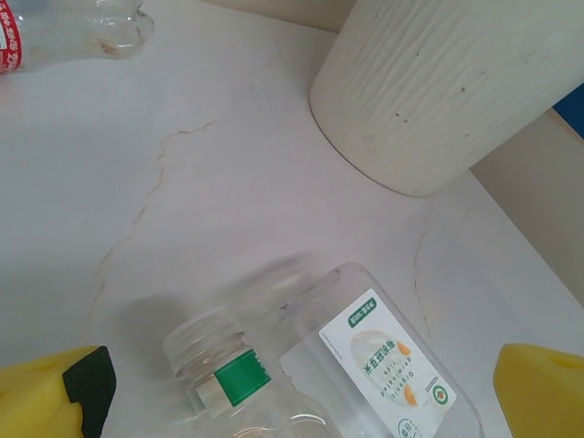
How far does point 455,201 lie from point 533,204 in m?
0.186

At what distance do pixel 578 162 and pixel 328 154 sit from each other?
395mm

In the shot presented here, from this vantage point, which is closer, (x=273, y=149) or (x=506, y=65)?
(x=506, y=65)

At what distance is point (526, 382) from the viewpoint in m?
0.081

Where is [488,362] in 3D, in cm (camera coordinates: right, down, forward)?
(18.3, 13.4, 35.2)

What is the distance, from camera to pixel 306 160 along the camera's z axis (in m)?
0.400

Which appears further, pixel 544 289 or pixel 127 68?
pixel 544 289

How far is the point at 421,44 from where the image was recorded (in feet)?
1.090

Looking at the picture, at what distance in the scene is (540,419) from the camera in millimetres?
77

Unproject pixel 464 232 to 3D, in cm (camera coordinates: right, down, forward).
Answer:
(21.4, 1.7, 47.3)

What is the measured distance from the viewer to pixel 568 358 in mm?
80

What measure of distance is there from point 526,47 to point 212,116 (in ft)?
0.901

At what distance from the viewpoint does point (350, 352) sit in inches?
8.70

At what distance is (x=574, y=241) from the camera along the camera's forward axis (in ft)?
1.859

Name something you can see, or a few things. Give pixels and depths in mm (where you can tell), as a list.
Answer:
- white label (384, 368): 227 mm
- cream-white bin (452, 76): 334 mm
- green neck band (223, 373)

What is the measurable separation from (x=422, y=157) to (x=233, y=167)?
0.199m

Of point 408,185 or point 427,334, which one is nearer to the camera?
point 427,334

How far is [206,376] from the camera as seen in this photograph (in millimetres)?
187
